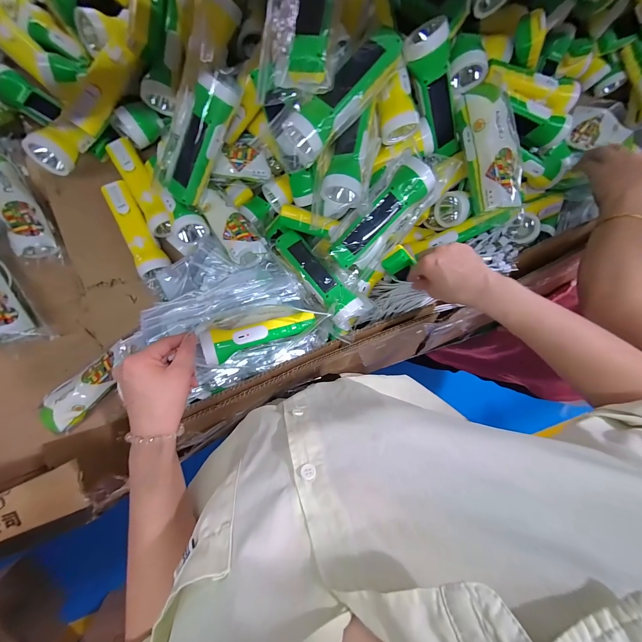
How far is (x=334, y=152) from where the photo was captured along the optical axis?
0.357 m

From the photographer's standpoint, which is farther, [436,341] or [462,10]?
[436,341]

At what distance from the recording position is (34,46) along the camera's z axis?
0.400 m

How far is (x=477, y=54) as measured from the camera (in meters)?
0.363

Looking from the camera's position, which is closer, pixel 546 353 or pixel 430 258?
pixel 546 353

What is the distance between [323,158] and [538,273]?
0.392 m

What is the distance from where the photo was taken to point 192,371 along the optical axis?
302mm

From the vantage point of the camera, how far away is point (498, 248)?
447 mm

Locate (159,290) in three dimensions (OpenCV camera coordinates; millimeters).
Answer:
(-276, -52, 462)

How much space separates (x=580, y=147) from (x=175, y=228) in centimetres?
78.3

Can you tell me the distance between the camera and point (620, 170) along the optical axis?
1.302 feet

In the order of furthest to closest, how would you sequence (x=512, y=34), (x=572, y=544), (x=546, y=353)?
(x=512, y=34), (x=546, y=353), (x=572, y=544)

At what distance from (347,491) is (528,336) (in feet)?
0.851

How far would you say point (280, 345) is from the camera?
17.85 inches

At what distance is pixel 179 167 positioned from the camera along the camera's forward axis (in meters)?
0.386

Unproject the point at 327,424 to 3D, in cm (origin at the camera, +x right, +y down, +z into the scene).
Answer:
(0.5, 9.1, 23.8)

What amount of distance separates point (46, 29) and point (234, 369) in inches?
22.89

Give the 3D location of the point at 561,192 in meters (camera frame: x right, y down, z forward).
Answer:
(0.461, -0.246, 0.521)

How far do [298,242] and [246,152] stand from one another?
0.501 feet

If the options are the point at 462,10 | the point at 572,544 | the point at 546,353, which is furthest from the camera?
the point at 462,10

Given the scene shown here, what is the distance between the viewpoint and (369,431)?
0.222m

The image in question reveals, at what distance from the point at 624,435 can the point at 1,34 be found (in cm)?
86.6

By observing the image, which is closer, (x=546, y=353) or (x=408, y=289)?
(x=546, y=353)
